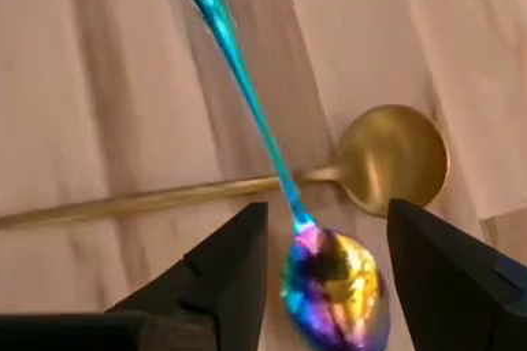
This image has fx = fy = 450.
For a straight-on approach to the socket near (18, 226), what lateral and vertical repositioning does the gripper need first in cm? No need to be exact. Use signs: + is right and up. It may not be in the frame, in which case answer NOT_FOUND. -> NOT_FOUND
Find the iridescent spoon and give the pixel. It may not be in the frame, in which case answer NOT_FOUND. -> (312, 266)
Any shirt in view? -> no
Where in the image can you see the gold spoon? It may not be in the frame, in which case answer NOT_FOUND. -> (390, 159)
